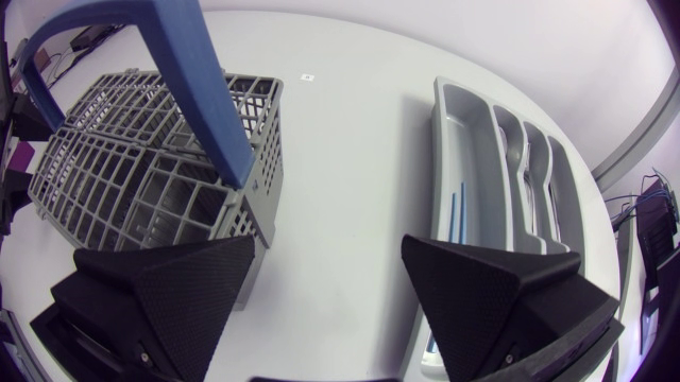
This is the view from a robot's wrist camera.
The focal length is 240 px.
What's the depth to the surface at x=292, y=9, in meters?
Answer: 0.488 m.
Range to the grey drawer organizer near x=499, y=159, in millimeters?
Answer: 230 mm.
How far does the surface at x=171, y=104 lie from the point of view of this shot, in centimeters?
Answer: 13.9 cm.
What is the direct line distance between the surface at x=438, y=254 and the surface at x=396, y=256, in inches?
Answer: 6.1 in.
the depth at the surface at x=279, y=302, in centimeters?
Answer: 18.7 cm.
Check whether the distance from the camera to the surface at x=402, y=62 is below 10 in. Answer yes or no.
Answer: No.
